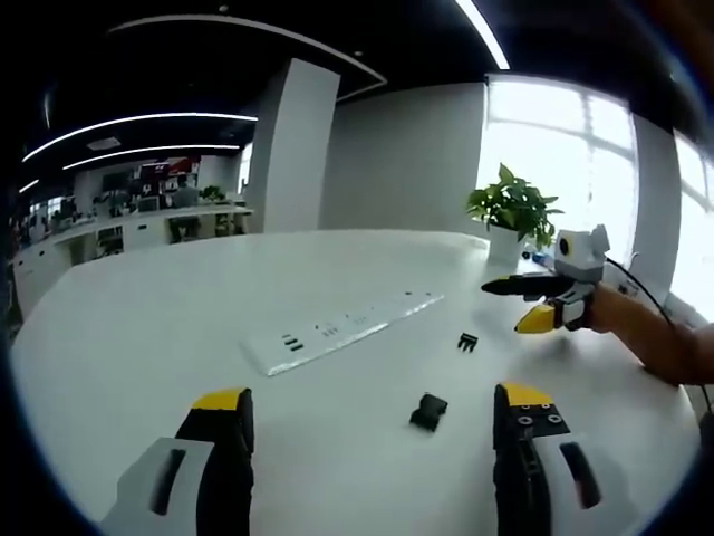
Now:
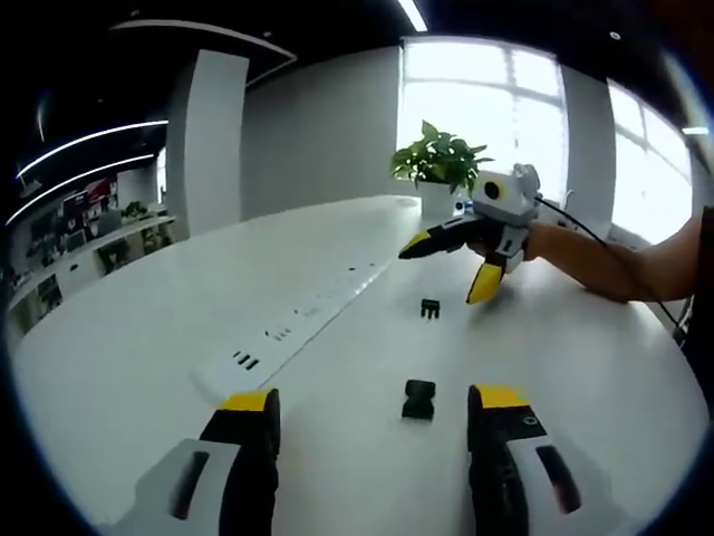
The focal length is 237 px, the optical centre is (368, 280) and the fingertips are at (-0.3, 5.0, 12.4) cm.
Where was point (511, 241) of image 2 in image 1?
[574, 292]
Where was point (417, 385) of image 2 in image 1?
[432, 400]
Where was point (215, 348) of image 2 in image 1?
[265, 328]
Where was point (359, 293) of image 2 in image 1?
[410, 314]
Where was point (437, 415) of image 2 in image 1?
[441, 431]
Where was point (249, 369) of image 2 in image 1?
[293, 350]
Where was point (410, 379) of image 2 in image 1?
[427, 392]
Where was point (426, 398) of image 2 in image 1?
[436, 413]
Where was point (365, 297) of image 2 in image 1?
[413, 319]
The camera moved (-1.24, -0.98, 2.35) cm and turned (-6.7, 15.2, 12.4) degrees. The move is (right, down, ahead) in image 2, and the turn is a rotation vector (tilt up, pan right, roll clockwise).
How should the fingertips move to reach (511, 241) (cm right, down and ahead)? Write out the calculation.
Same point in image 1: (574, 292)
Lens distortion: too large to triangulate
Estimated depth ≈ 25.0 cm
Right of the camera ≈ 17.6 cm
Down from the camera ≈ -4.8 cm
From the fingertips = (right, down, depth) − fingertips = (17.6, -4.8, 25.0) − (-0.3, 5.0, 12.4) = (17.9, -9.8, 12.6) cm
Between the fingers? no
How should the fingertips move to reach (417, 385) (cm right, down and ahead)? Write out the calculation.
Same point in image 1: (432, 400)
Lens distortion: too large to triangulate
Estimated depth ≈ 14.6 cm
Right of the camera ≈ 3.3 cm
Down from the camera ≈ 7.1 cm
From the fingertips = (right, down, depth) − fingertips = (3.3, 7.1, 14.6) − (-0.3, 5.0, 12.4) = (3.6, 2.1, 2.2) cm
Between the fingers? no
